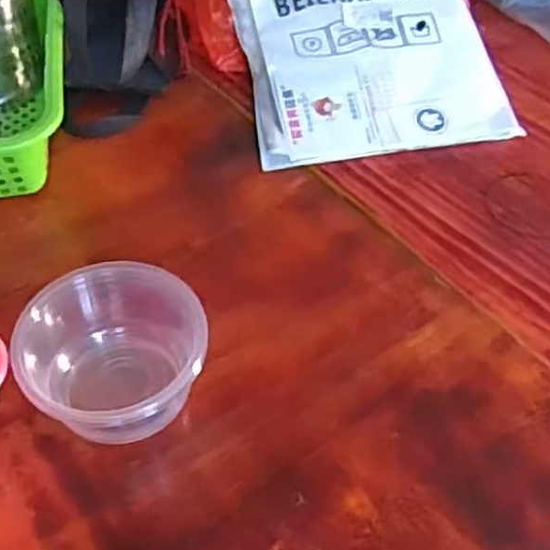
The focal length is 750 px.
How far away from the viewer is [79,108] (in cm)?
68.0

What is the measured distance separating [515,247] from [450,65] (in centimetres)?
19.7

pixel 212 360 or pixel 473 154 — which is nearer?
pixel 212 360

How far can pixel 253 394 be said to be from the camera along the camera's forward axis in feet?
1.64

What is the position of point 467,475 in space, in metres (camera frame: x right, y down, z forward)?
(0.116, 0.122, 0.463)

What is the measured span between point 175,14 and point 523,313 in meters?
0.45

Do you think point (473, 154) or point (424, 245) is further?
point (473, 154)

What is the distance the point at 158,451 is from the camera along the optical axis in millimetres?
473

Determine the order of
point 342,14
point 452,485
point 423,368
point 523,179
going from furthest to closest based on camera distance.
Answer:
point 342,14 → point 523,179 → point 423,368 → point 452,485

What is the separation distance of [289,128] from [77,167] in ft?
0.61

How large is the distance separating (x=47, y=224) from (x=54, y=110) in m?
0.09

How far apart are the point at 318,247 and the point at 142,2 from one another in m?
0.27

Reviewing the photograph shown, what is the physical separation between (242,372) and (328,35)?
1.140 feet

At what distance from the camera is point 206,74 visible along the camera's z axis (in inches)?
28.28

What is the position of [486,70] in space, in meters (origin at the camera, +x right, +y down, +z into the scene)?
(0.190, -0.184, 0.692)

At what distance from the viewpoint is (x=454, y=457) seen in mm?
471

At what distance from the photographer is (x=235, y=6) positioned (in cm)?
72.4

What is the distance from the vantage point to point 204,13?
0.73 m

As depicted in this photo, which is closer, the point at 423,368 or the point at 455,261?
the point at 423,368

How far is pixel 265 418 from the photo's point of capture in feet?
1.60

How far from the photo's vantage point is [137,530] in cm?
43.5

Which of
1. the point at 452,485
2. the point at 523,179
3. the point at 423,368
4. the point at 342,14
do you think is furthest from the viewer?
the point at 342,14

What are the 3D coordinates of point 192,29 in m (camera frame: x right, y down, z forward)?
(-0.082, -0.243, 0.741)
